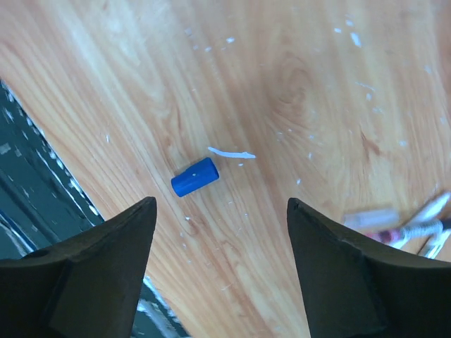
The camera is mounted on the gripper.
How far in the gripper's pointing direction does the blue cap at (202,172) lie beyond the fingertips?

3.5 centimeters

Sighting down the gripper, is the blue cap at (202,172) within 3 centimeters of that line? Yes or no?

yes

